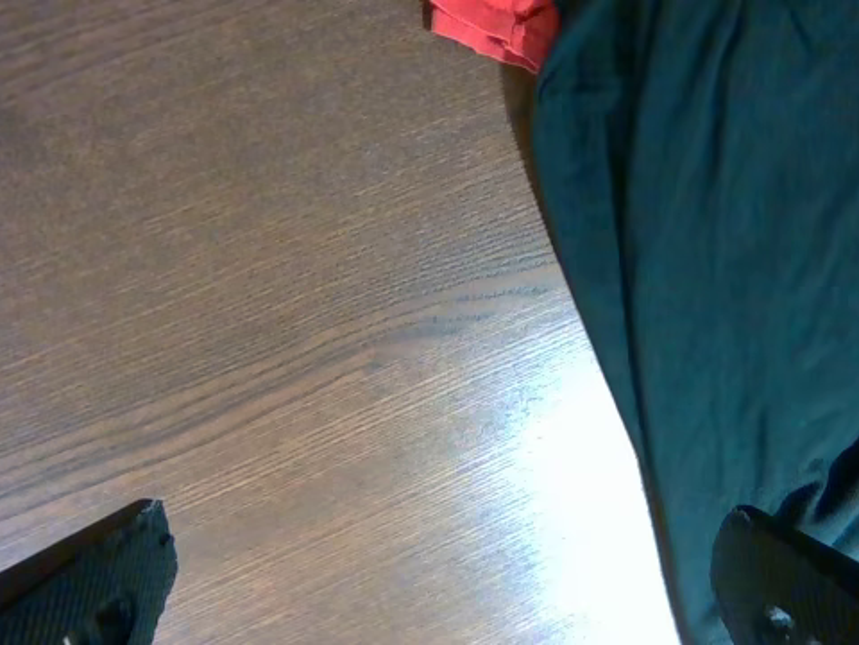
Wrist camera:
The black garment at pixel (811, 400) lies to the gripper's right.
